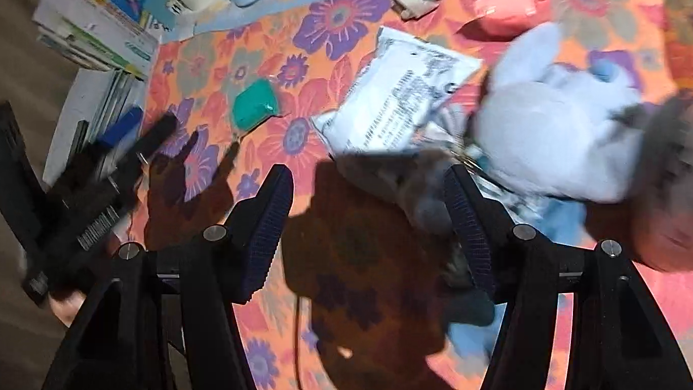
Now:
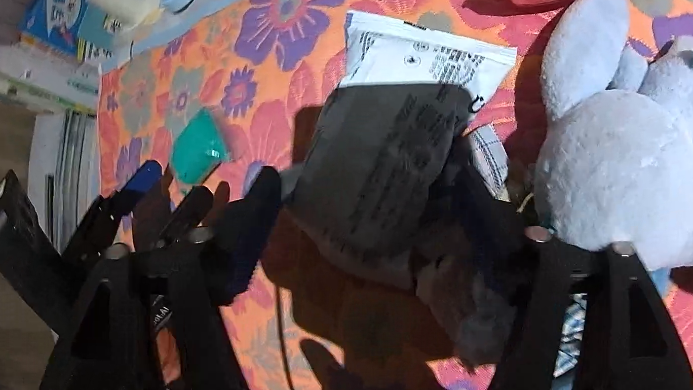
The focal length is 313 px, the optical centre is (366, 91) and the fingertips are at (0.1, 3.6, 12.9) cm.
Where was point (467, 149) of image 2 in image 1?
[442, 114]
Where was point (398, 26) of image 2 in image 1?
[411, 38]
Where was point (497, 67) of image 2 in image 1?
[466, 67]
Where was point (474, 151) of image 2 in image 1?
[446, 115]
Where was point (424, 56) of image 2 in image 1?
[421, 52]
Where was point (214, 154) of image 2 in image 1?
[269, 108]
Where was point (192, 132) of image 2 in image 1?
[251, 92]
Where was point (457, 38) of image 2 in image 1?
[447, 50]
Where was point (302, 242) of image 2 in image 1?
[322, 172]
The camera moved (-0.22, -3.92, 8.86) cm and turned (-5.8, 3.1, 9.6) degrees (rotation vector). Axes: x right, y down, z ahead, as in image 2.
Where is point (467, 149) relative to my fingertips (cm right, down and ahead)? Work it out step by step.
Same point in image 1: (442, 114)
Lens distortion: small
Without the rotation = (442, 114) rotated by (5.8, -3.1, -9.6) degrees = (424, 71)
Shift in y = 71 - 149 = -78 px
Pixels from centre = 71 - 91 = -20 px
Depth = (focal length · move down - pixels from centre · move ahead) / shift = (313 · (-3.92) - (-20) · 8.86) / (-78) = (-1226.96 - (-177.2)) / (-78) = -1049.76 / (-78) = 13.5 cm
Right of the camera ≈ 4.6 cm
Down from the camera ≈ 2.6 cm
From the fingertips = (right, down, depth) - fingertips = (4.6, 2.6, 13.5) - (0.1, 3.6, 12.9) = (4.5, -1.0, 0.6) cm
Is that point where the fingertips would close? maybe
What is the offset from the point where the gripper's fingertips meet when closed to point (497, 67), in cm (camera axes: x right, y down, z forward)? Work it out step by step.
Same point in image 1: (466, 67)
Lens distortion: small
Without the rotation = (466, 67) rotated by (5.8, -3.1, -9.6) degrees = (441, 20)
Shift in x = 441 - 497 = -56 px
Pixels from centre = 441 - 366 = 75 px
Depth = (focal length · move right - pixels from centre · move ahead) / shift = (313 · (-0.22) - 75 · 8.86) / (-56) = (-68.86 - 664.5) / (-56) = -733.36 / (-56) = 13.1 cm
Right of the camera ≈ 5.9 cm
Down from the camera ≈ -1.0 cm
From the fingertips = (right, down, depth) - fingertips = (5.9, -1.0, 13.1) - (0.1, 3.6, 12.9) = (5.8, -4.6, 0.2) cm
Is that point where the fingertips would close? no
